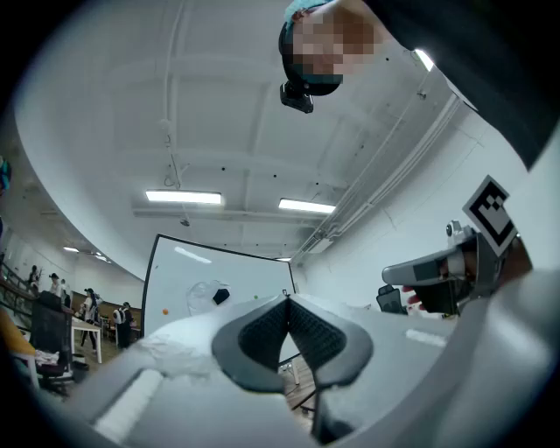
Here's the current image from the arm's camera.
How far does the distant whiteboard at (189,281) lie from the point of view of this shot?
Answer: It's 26.5 inches away.
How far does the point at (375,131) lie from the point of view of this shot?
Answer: It's 87.1 inches away.
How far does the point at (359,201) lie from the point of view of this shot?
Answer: It's 126.2 inches away.
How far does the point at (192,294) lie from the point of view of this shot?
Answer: It's 25.1 inches away.
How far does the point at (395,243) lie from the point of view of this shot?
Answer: It's 94.2 inches away.
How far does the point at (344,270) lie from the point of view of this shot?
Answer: It's 143.2 inches away.
